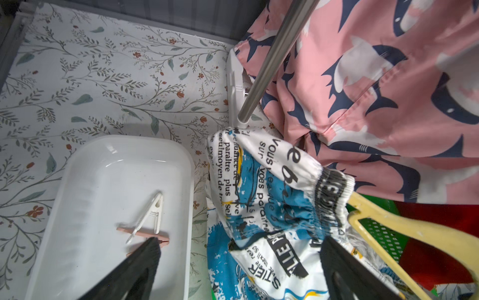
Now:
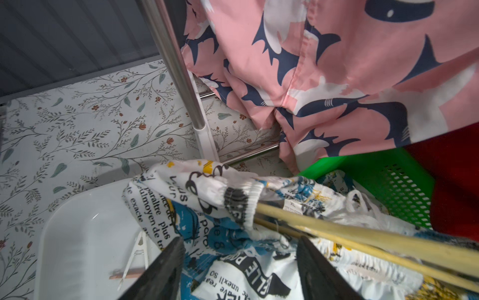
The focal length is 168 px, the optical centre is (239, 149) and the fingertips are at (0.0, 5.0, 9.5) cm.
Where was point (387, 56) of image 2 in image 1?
[428, 136]
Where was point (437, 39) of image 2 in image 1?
[469, 140]
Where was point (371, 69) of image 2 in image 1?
[411, 138]
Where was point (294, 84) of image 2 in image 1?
[340, 121]
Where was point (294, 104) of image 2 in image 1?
[332, 137]
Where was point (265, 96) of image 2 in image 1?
[310, 120]
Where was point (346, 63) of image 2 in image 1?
[395, 126]
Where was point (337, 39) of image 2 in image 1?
[394, 105]
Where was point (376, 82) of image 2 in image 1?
[410, 149]
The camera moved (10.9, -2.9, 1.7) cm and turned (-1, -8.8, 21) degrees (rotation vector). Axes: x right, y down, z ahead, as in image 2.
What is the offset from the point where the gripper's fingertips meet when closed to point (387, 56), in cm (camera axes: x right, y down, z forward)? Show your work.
Match in image 1: (428, 136)
Lens distortion: small
With the camera's turn undone = (428, 136) rotated by (1, 8.8, -21) degrees = (477, 43)
Parallax in x = 477 - 387 = 90 px
Pixels from centre = 477 - 239 = 238 px
Depth = (focal length * move right - pixels from centre * move ahead) / parallax = (168 * 10.9 - 238 * 1.7) / 90 = (1831.2 - 404.6) / 90 = 1426.6 / 90 = 15.9 cm
Right of the camera ≈ 14.1 cm
Down from the camera ≈ -8.3 cm
From the fingertips = (right, down, depth) - fingertips = (14.1, -8.3, 15.9) - (0.0, 5.0, 9.5) = (14.1, -13.3, 6.4) cm
Is that point where the fingertips would close? no
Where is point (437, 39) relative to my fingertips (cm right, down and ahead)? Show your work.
Match in image 1: (469, 140)
Lens distortion: small
With the camera's turn undone = (469, 140) rotated by (1, 8.8, -21) degrees = (538, 24)
Parallax in x = 538 - 437 = 101 px
Pixels from centre = 538 - 239 = 299 px
Depth = (focal length * move right - pixels from centre * move ahead) / parallax = (168 * 10.9 - 299 * 1.7) / 101 = (1831.2 - 508.3) / 101 = 1322.9 / 101 = 13.1 cm
Right of the camera ≈ 15.5 cm
Down from the camera ≈ -8.1 cm
From the fingertips = (right, down, depth) - fingertips = (15.5, -8.1, 13.1) - (0.0, 5.0, 9.5) = (15.5, -13.1, 3.6) cm
Is that point where the fingertips would close? no
